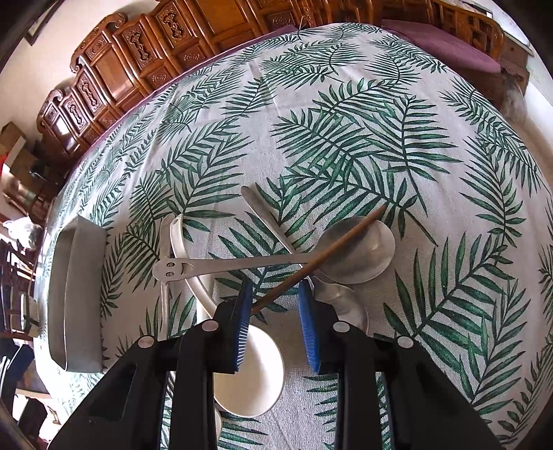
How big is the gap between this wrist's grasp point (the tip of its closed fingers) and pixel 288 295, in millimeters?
8

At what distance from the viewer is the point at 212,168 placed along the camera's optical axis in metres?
0.200

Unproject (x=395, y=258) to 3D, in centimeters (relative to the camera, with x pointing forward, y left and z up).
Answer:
(11.8, -7.6, -1.6)

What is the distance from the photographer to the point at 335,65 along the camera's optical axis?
0.220 m

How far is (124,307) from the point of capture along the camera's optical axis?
173 millimetres

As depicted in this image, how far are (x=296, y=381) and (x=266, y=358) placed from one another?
3.0 cm

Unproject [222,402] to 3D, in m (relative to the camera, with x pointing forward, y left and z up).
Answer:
(0.090, 0.030, -0.096)

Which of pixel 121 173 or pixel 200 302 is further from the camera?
pixel 121 173

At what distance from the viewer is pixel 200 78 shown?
1.135 ft

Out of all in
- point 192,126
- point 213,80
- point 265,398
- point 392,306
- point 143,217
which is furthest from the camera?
point 213,80

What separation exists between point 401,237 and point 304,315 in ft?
0.273

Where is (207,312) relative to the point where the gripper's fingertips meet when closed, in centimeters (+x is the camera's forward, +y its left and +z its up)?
(0.1, 4.6, -1.6)

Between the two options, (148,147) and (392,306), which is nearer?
(392,306)

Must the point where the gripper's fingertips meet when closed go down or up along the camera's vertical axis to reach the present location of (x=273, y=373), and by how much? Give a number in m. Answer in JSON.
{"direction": "down", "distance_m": 0.038}

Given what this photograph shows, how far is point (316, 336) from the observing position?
70 millimetres

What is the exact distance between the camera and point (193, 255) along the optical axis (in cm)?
16.7

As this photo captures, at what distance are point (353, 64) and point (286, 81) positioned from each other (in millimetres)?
101

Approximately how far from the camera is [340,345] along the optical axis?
0.065 metres

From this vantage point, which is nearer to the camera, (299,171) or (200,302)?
(200,302)

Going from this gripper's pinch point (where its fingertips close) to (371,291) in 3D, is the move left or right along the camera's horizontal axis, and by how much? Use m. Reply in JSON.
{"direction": "right", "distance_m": 0.057}

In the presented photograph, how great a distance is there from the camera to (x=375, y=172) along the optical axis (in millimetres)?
144

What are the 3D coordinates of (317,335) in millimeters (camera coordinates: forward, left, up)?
(70, -15, -37)

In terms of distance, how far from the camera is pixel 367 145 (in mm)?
155

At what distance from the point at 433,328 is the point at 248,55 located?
1.689 ft

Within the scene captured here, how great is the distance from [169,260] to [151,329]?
0.253 ft

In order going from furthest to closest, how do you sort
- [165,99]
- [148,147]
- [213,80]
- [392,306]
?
[165,99] → [213,80] → [148,147] → [392,306]
